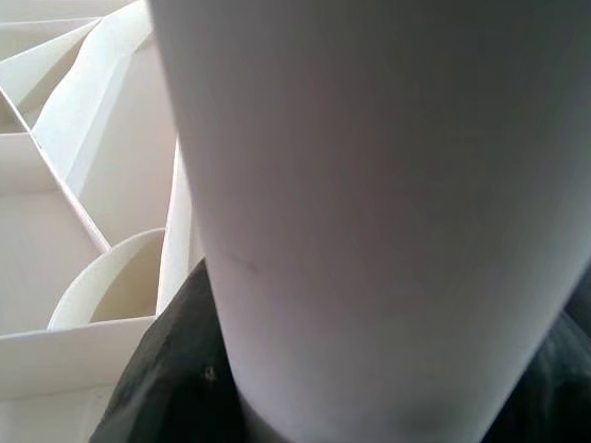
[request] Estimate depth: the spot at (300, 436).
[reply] Roughly 5.9 cm.
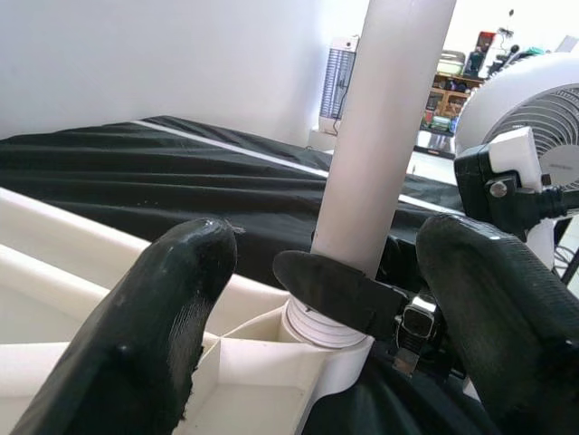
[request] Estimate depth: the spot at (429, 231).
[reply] Roughly 9.5 cm.
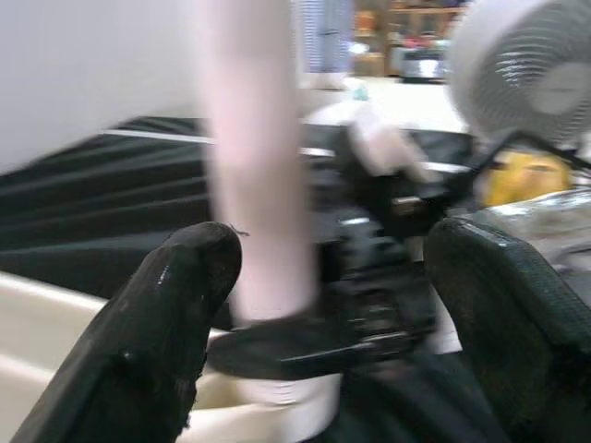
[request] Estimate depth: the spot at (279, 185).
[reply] Roughly 14.6 cm.
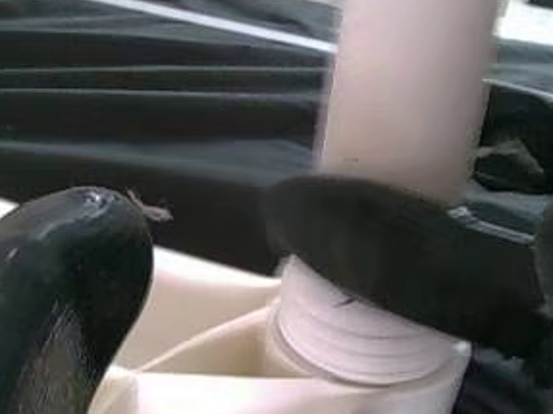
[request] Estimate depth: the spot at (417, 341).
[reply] Roughly 20.0 cm.
